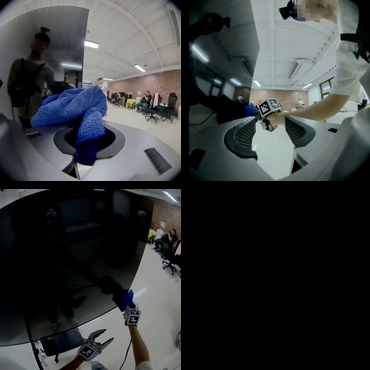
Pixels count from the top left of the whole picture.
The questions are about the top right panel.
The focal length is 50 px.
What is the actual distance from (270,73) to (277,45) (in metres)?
1.862

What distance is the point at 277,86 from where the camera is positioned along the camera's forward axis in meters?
5.351

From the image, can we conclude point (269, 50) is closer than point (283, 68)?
Yes

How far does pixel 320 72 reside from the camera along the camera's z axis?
9.216ft

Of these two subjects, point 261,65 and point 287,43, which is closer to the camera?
point 287,43

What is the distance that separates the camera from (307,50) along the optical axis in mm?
1652

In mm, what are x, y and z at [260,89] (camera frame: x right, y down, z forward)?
(-1733, -80, 4682)

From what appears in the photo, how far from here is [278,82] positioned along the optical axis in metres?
4.434

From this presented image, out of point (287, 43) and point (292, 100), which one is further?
point (292, 100)

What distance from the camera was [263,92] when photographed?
4.628 meters

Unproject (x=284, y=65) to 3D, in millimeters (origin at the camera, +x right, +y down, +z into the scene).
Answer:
(273, -1250, 2502)

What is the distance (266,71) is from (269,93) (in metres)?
2.293

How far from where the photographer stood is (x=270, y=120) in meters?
0.234

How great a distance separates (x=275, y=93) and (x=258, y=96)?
157.8cm

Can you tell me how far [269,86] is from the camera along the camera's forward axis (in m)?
5.020

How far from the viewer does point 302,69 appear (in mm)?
2390

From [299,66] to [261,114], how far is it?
2529 mm
